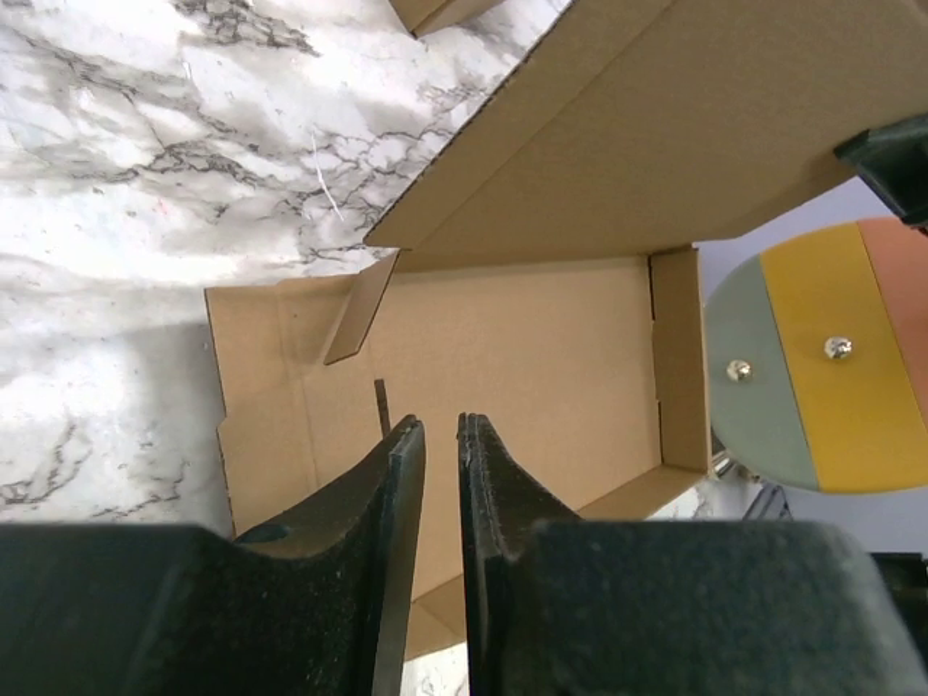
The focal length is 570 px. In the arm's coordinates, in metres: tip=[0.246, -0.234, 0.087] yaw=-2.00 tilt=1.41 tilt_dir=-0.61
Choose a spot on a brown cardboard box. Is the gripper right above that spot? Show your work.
Brown cardboard box: pixel (661, 123)
Spot straight below the gripper: (310, 465)
Error right in the image ≈ 0.020 m
Error up in the image ≈ 0.081 m
Image right, in the arm's axes = (cos(yaw), sin(yaw)) = (cos(-2.00), sin(-2.00)) = (-0.416, -0.909)
Image up, in the arm's axes = (-sin(yaw), cos(yaw)) = (0.909, -0.416)
Move = error right × image right + error up × image up = 0.020 × (-0.416, -0.909) + 0.081 × (0.909, -0.416) = (0.065, -0.052) m
Goal = tip + move = (0.246, -0.234) + (0.065, -0.052) = (0.311, -0.286) m
Distance to move = √(0.065² + (-0.052)²) = 0.083 m
Lined up (within 0.02 m)? 0.083 ≥ 0.02, so no
